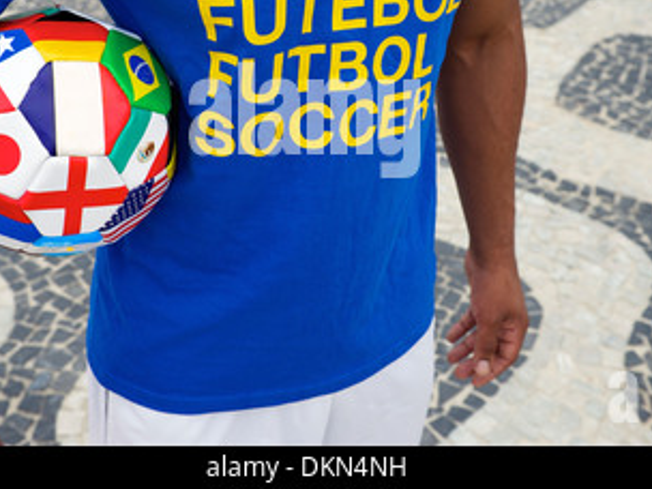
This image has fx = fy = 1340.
<question>Let me know the depth of the soccer ball near (52, 134). No need to be exact. Answer in a sentence.</question>
<answer>Looking through the camera, the soccer ball near (52, 134) is about 1.2 meters away.</answer>
